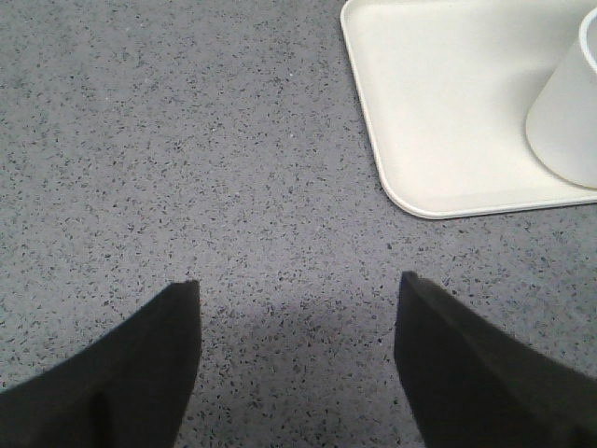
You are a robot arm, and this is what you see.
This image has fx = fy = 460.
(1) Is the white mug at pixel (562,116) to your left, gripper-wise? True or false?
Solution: False.
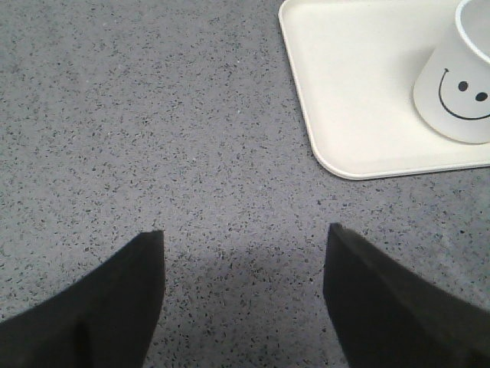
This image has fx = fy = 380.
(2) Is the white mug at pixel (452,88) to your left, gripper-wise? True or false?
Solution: False.
